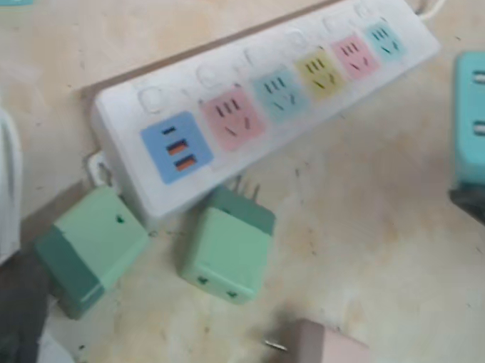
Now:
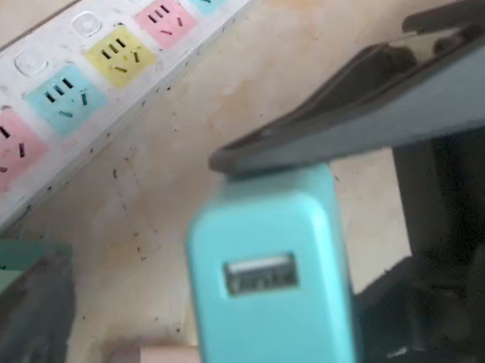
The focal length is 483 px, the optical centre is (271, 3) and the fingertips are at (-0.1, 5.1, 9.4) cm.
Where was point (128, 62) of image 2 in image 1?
[325, 80]
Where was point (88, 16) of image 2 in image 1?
[297, 33]
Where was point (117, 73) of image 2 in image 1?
[317, 87]
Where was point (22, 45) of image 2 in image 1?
[250, 40]
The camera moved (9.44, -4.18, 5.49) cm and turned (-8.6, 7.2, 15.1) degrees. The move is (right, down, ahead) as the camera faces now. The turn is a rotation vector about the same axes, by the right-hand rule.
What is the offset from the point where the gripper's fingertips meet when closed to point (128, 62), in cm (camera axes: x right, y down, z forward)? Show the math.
Match in image 1: (325, 80)
Lens distortion: small
Corrected for the turn = (325, 80) rotated by (8.6, -7.2, -15.1) degrees = (273, -1)
Disparity in x = 273 − 128 = 145 px
Pixels from centre = 273 − 271 = 2 px
Depth = (focal length × move right − pixels from centre × move ahead) / disparity = (483 × 9.44 − 2 × 5.49) / 145 = (4559.52 − 10.98) / 145 = 4548.54 / 145 = 31.4 cm
Right of the camera ≈ -9.4 cm
Down from the camera ≈ 3.6 cm
From the fingertips = (right, down, depth) − fingertips = (-9.4, 3.6, 31.4) − (-0.1, 5.1, 9.4) = (-9.3, -1.5, 22.0) cm
Would closing now pinch that exact spot? no
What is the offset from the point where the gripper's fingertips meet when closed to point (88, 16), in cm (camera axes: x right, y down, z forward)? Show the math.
Match in image 1: (297, 33)
Lens distortion: small
Corrected for the turn = (297, 33) rotated by (8.6, -7.2, -15.1) degrees = (234, -39)
Disparity in x = 234 − 88 = 146 px
Pixels from centre = 234 − 271 = -37 px
Depth = (focal length × move right − pixels from centre × move ahead) / disparity = (483 × 9.44 − (-37) × 5.49) / 146 = (4559.52 − (-203.13)) / 146 = 4762.65 / 146 = 32.6 cm
Right of the camera = (x − centre x) × depth / focal length = (88 − 271) × 32.6 / 483 = -12.4 cm
Down from the camera = (y − centre y) × depth / focal length = (16 − 3) × 32.6 / 483 = 0.9 cm
From the fingertips = (right, down, depth) − fingertips = (-12.4, 0.9, 32.6) − (-0.1, 5.1, 9.4) = (-12.3, -4.2, 23.2) cm
Would closing now pinch that exact spot? no
